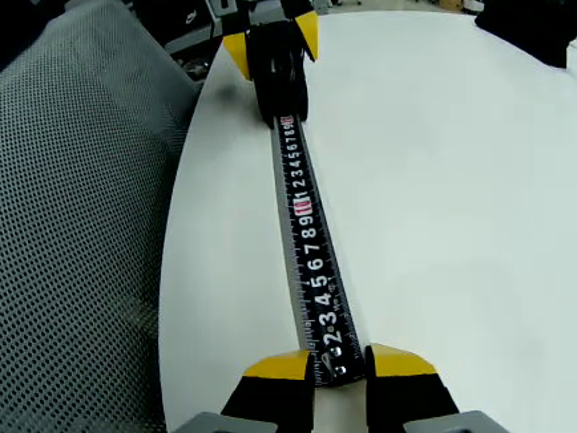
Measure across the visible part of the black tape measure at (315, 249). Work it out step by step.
Physical size ~ 2.7 cm
Endpoints: (286, 257), (332, 245)
Apparent size = sqrt((332 - 286)**2 + (257 - 245)**2) = 48 px
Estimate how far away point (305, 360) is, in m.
0.091
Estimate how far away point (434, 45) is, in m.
0.363
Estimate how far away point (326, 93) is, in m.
0.274
